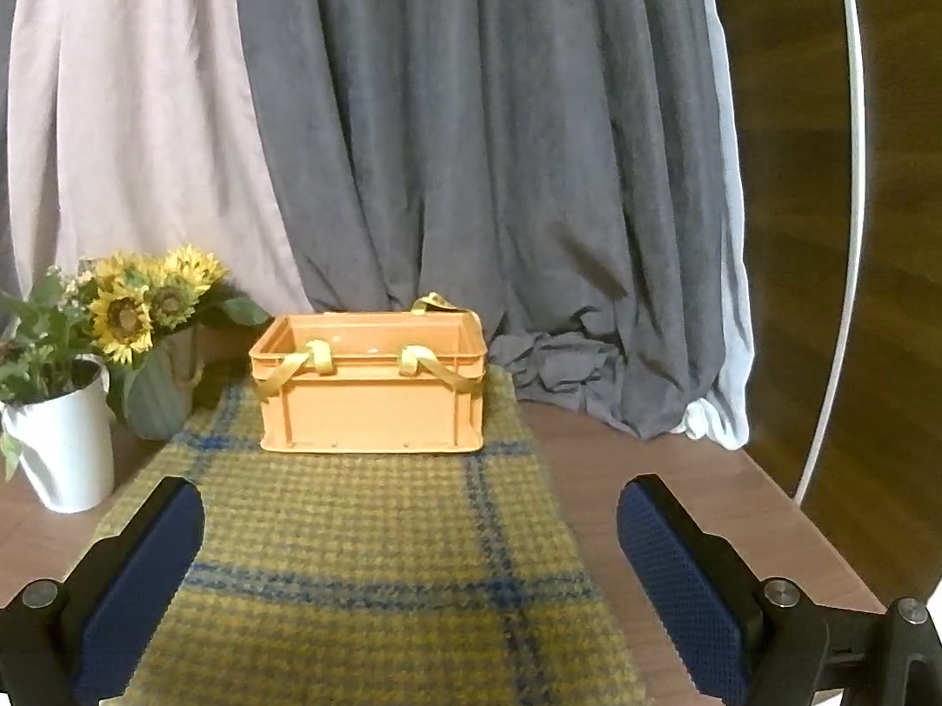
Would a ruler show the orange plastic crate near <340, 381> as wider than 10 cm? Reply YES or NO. YES
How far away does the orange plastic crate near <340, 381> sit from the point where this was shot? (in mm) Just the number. 648
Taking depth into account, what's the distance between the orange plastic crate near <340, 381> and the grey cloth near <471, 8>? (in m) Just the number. 0.537
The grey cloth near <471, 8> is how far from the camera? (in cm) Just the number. 64.8
